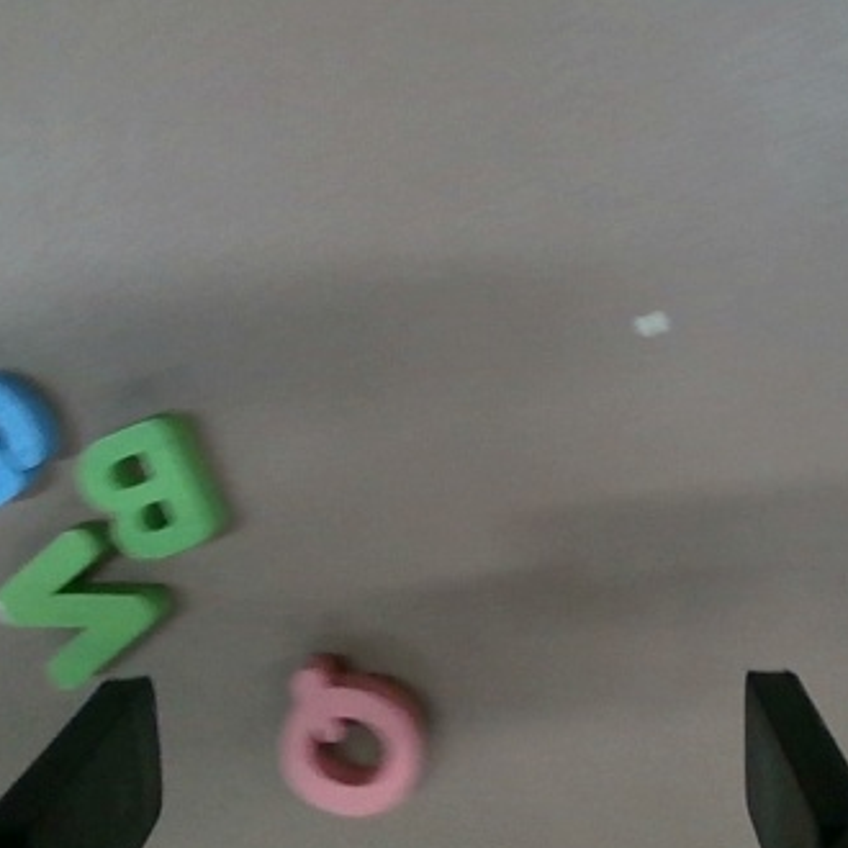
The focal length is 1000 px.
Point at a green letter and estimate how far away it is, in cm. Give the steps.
Location: (142, 474)
Opposite edges: (121, 429), (176, 551)
Size in the image = sqrt((176 - 121)^2 + (551 - 429)^2) = 134 px
Physical size: about 3.0 cm
Depth = focal length * physical size / size in the image = 1000 * 3.0 / 134 = 22.4 cm
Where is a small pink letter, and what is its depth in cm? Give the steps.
Location: (337, 697)
Opposite edges: (286, 727), (425, 752)
Size in the image = sqrt((425 - 286)^2 + (752 - 727)^2) = 141 px
Physical size: about 3.3 cm
Depth = focal length * physical size / size in the image = 1000 * 3.3 / 141 = 23.4 cm
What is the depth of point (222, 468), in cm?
23.2
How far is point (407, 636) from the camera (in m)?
0.234
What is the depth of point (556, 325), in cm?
22.2
